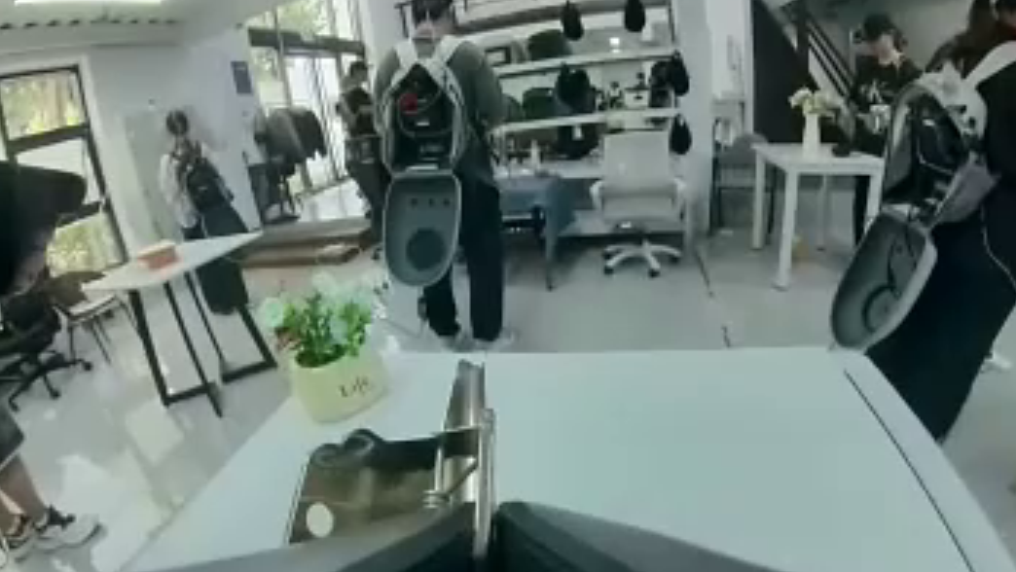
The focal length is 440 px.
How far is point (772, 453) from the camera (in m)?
0.387
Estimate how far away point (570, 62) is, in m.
2.829
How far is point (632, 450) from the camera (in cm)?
43.2
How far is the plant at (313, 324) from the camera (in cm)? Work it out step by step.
True size: about 12.9 cm
Opposite edges: (279, 342), (375, 294)
Size in pixels = sqrt((375 - 279)^2 + (342 - 294)^2) = 107 px
Depth = focal length * true size / size in pixels = 440 * 12.9 / 107 = 53.0 cm
